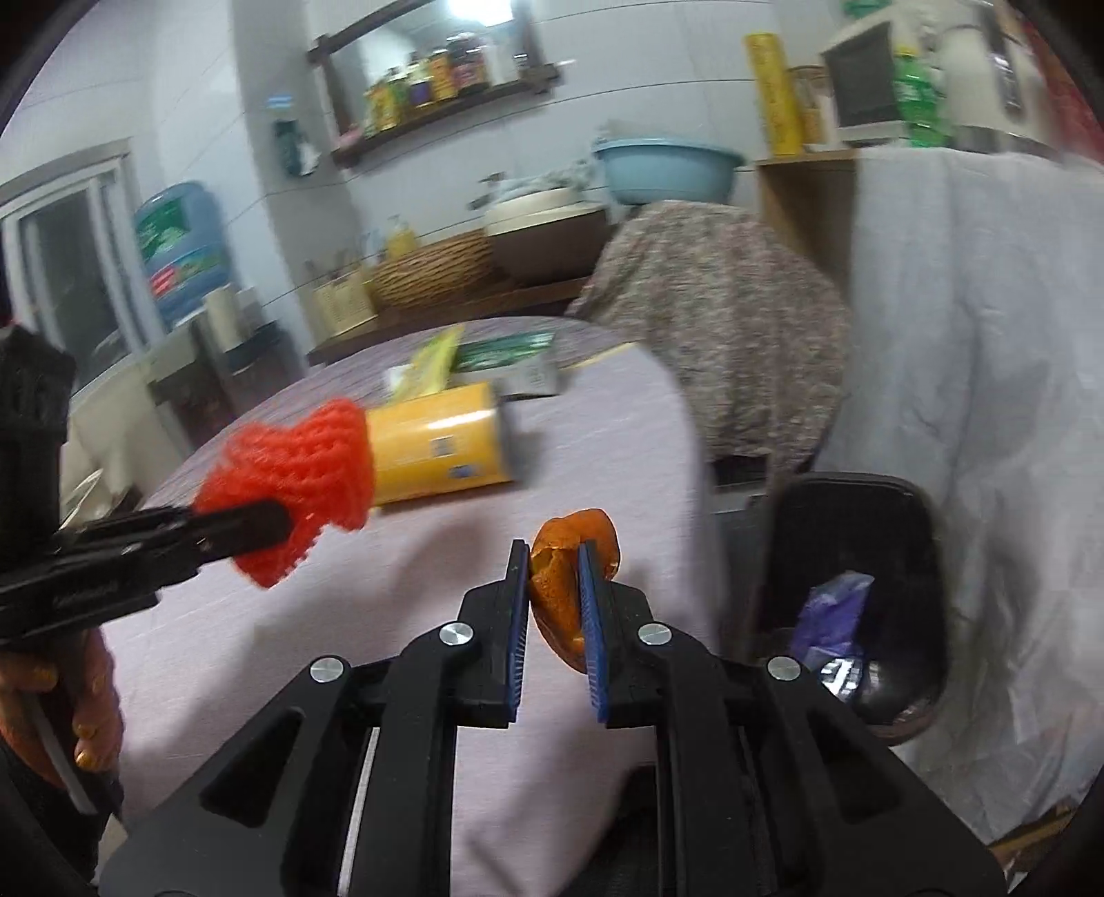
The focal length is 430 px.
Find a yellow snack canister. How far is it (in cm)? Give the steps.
Pixel: (439, 444)
Edge pixels: (429, 394), (447, 492)
Size in pixels = √((447 − 429)² + (492 − 394)²) = 100 px
Actual size ≈ 6.2 cm
Distance = focal length × actual size ÷ size in pixels = 430 × 6.2 ÷ 100 = 26.7 cm
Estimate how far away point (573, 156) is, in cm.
101.2
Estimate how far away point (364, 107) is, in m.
0.97
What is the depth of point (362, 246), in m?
1.22
